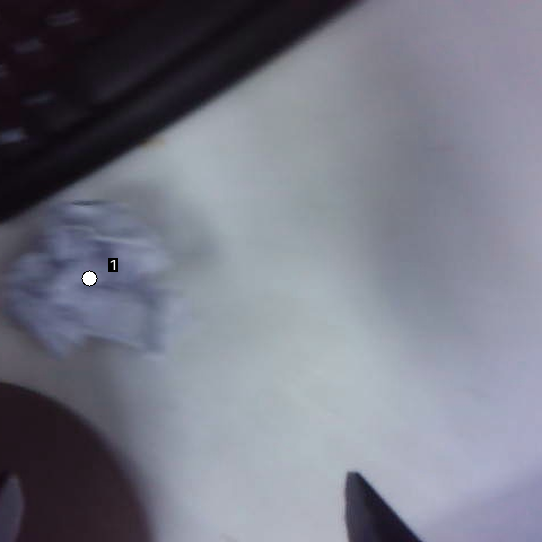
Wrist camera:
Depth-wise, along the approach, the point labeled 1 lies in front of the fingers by 4.4 inches.
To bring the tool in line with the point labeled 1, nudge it left.
